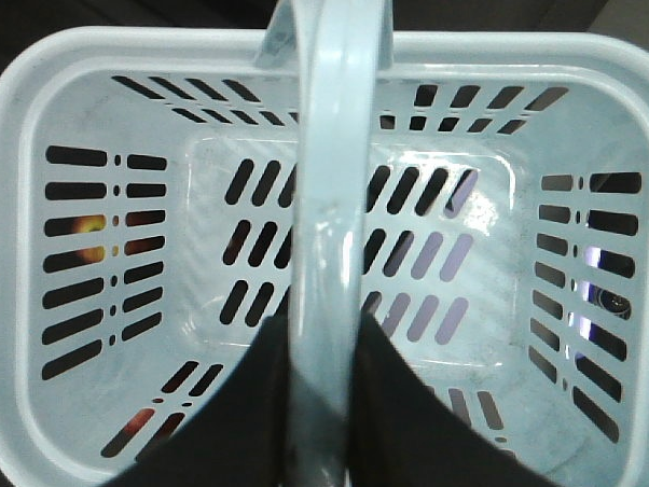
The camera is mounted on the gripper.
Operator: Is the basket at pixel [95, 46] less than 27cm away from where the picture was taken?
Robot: yes
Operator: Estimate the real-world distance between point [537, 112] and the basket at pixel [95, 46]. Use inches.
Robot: roughly 7.7in
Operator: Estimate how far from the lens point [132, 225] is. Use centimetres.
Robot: roughly 31.2cm
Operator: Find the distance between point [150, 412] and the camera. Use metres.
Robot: roughly 0.278m
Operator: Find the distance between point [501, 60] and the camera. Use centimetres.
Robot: roughly 19.3cm
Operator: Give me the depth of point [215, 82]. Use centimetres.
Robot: roughly 23.0cm
